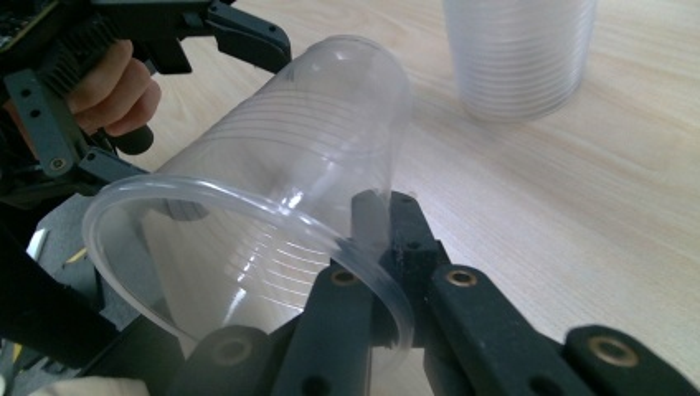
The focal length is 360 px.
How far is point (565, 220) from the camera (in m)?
0.163
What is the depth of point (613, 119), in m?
0.183
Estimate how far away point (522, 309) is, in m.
0.150
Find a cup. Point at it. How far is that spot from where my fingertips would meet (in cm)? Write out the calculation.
Where the fingertips would meet: at (377, 218), depth ≈ 11.2 cm
Cup: at (519, 40), depth ≈ 16.5 cm
Ahead = object depth − fingertip depth = 16.5 − 11.2 = 5.3 cm
Right of the fingertips ≈ 7.0 cm
Down from the fingertips ≈ -7.9 cm
Total distance = √(ahead² + right² + down²) = √(5.3² + 7.0² + (-7.9)²) = 11.8 cm
